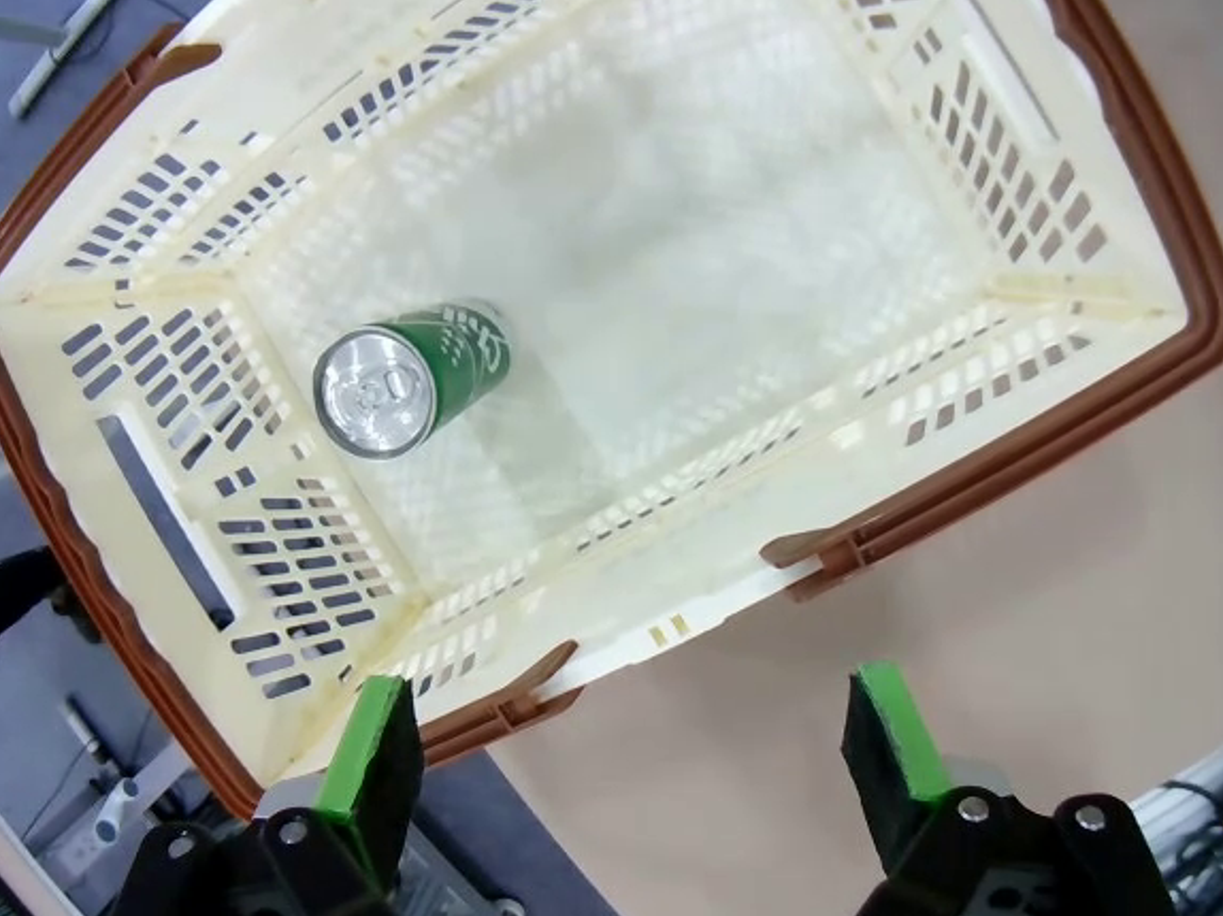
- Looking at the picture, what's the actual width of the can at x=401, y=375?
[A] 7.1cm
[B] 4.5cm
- [B]
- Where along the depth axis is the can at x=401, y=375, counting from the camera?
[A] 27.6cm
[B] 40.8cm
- [A]
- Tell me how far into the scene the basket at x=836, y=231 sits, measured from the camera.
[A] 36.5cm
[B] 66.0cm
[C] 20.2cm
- [A]
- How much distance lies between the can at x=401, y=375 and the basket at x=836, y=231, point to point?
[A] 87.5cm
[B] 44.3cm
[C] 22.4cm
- [C]
